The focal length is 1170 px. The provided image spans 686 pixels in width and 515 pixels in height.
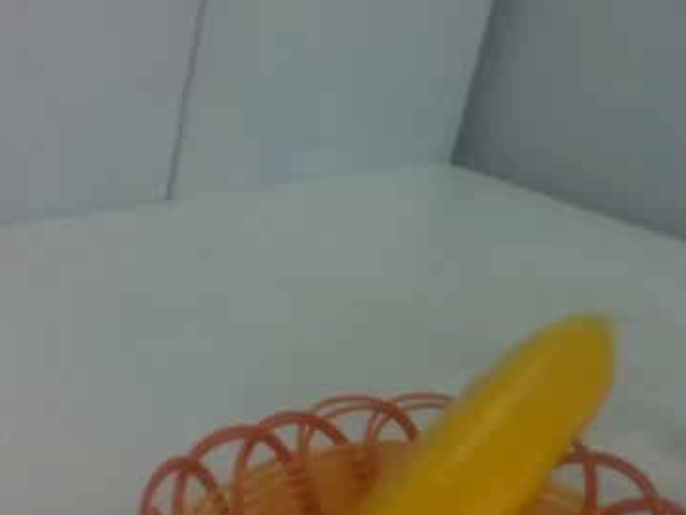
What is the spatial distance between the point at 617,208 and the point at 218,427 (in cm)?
63.4

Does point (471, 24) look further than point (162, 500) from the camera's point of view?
Yes

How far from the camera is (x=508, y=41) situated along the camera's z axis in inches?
40.77

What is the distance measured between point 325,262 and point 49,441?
296 millimetres

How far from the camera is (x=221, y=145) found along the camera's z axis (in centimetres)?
75.5

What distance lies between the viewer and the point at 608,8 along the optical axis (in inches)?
38.87

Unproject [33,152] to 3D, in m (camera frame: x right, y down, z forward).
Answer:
(-0.163, -0.055, 0.615)

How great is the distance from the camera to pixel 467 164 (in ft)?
3.516

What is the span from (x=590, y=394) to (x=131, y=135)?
39.0 cm

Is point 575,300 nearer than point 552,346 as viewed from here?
No

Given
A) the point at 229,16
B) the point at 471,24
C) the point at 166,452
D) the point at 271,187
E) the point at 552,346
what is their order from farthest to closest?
the point at 471,24 → the point at 271,187 → the point at 229,16 → the point at 166,452 → the point at 552,346

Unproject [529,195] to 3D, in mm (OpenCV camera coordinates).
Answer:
(154, -52, 984)

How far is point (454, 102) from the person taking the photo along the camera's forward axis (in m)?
1.026

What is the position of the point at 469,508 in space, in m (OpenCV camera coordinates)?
(0.033, 0.065, 0.301)

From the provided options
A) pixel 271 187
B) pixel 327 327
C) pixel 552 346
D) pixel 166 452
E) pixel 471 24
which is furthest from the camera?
pixel 471 24

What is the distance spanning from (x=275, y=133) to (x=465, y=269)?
0.171 meters

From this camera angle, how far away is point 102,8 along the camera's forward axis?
24.39 inches

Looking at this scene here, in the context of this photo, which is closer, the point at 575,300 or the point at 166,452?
the point at 166,452

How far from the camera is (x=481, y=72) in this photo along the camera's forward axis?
3.452 feet

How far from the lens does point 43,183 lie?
62.9 cm

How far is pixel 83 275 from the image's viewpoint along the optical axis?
0.572m

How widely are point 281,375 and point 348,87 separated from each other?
0.398m

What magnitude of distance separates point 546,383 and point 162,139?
1.331ft
